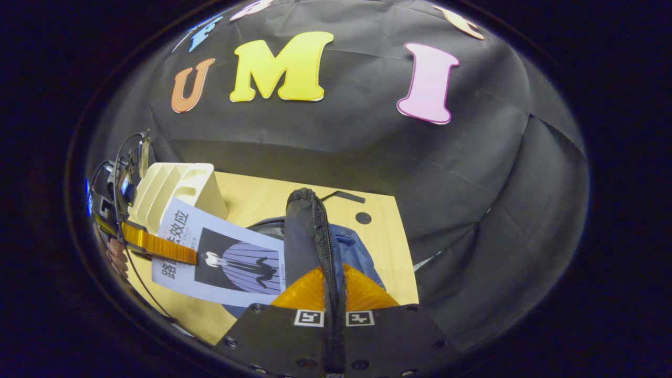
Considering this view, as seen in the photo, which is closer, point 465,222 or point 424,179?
point 424,179

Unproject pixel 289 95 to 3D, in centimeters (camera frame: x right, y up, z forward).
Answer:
(-13.8, 39.3, 43.5)

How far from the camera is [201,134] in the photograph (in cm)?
54.1

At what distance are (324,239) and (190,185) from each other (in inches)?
18.40

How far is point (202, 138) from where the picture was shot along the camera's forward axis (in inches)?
21.89

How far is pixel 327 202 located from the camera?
62.6cm

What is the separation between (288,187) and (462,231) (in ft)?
2.736

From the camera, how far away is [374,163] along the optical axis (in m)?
0.565

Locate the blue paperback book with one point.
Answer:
[231, 262]

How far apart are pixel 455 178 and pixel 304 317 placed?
65.8 centimetres

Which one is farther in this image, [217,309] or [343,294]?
[217,309]

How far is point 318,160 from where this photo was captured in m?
0.584

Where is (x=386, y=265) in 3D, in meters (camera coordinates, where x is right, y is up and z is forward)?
(0.153, -0.192, 0.446)

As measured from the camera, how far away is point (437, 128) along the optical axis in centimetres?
40.8

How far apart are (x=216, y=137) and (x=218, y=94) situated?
0.216 m

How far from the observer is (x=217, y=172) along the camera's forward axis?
701mm

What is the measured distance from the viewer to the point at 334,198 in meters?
0.648
